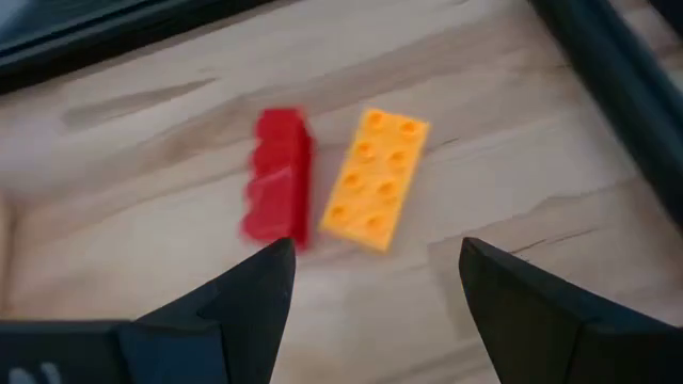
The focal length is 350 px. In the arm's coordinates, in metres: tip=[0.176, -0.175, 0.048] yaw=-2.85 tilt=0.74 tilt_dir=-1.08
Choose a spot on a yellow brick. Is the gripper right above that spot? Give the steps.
Yellow brick: pixel (361, 217)
Going straight down, the gripper lands at: (391, 279)
Error right in the image ≈ -0.011 m
Error up in the image ≈ 0.026 m
Image right, in the arm's axes = (cos(yaw), sin(yaw)) = (cos(-2.85), sin(-2.85)) = (-0.958, -0.287)
Image up, in the arm's axes = (-sin(yaw), cos(yaw)) = (0.287, -0.958)
Move = error right × image right + error up × image up = -0.011 × (-0.958, -0.287) + 0.026 × (0.287, -0.958) = (0.018, -0.022) m
Target = tip + move = (0.176, -0.175) + (0.018, -0.022) = (0.194, -0.197) m
Length of the move = √(0.018² + (-0.022)²) = 0.028 m
Lined up (within 0.02 m)? 0.028 ≥ 0.02, so no
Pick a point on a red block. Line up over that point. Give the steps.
Red block: pixel (275, 219)
Going straight down, the gripper lands at: (391, 279)
Error right in the image ≈ -0.051 m
Error up in the image ≈ 0.025 m
Image right, in the arm's axes = (cos(yaw), sin(yaw)) = (cos(-2.85), sin(-2.85)) = (-0.958, -0.287)
Image up, in the arm's axes = (-sin(yaw), cos(yaw)) = (0.287, -0.958)
Move = error right × image right + error up × image up = -0.051 × (-0.958, -0.287) + 0.025 × (0.287, -0.958) = (0.056, -0.009) m
Target = tip + move = (0.176, -0.175) + (0.056, -0.009) = (0.232, -0.184) m
Length of the move = √(0.056² + (-0.009)²) = 0.057 m
Lined up before the move (within 0.02 m)? 0.057 ≥ 0.02, so no
